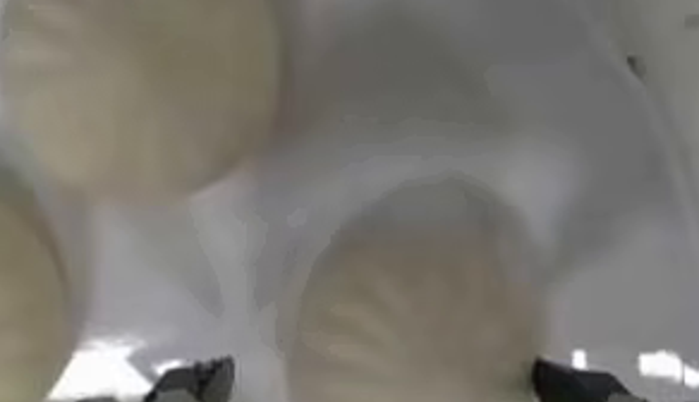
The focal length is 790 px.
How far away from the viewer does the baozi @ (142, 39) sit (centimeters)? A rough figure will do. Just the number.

22

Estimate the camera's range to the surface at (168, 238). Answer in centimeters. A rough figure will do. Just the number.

25

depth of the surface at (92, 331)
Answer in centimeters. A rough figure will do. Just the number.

24

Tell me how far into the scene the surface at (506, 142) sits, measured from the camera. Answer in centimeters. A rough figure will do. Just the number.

25

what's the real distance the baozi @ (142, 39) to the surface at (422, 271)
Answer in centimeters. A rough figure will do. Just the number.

11

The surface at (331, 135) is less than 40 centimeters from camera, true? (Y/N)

Y

